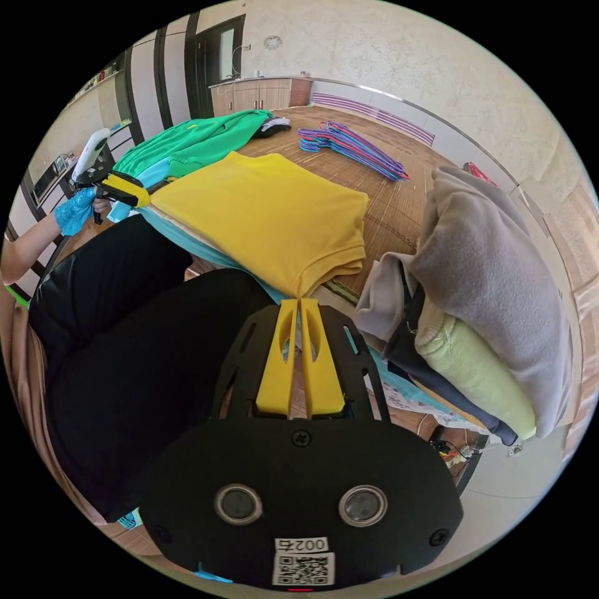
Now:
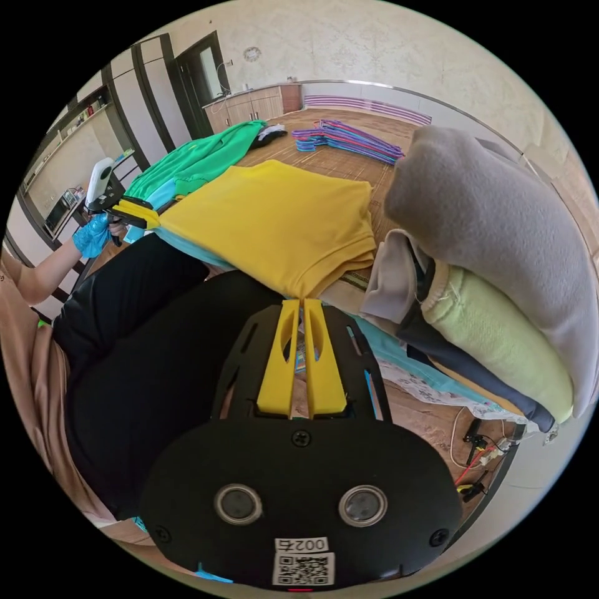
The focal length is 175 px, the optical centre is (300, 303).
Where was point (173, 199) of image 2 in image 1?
[165, 180]
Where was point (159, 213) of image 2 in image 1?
[149, 192]
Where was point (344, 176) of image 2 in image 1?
[344, 185]
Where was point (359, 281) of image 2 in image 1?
[346, 293]
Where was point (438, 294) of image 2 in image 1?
[433, 334]
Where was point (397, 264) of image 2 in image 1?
[388, 285]
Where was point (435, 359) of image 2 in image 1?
[415, 378]
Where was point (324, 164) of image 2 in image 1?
[326, 168]
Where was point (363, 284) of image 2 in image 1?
[354, 299]
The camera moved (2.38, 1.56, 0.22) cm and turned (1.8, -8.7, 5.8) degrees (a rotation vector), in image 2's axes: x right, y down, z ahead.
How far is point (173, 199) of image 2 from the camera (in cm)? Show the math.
Match in image 1: (165, 180)
Lens distortion: too large to triangulate
Estimated depth ≈ 33.0 cm
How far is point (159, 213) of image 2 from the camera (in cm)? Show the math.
Match in image 1: (149, 192)
Lens distortion: too large to triangulate
Estimated depth ≈ 31.4 cm
